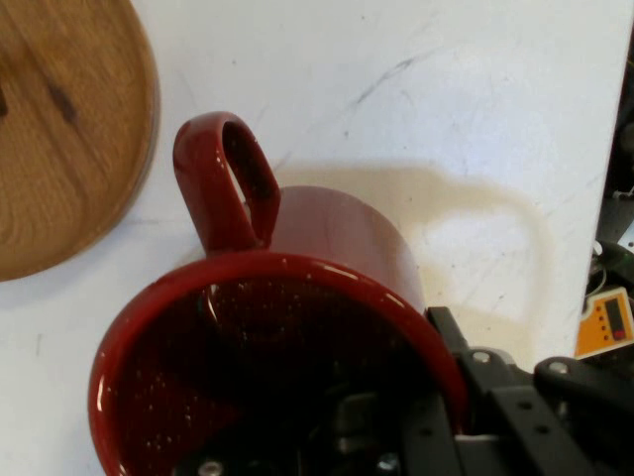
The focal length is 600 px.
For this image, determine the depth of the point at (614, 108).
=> 240 millimeters
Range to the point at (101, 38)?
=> 233 millimeters
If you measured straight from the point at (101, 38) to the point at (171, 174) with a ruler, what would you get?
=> 58 millimeters
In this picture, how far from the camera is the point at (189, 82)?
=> 246 millimeters
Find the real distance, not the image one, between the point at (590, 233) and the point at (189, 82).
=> 174 millimeters
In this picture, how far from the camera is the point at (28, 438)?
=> 267 millimeters
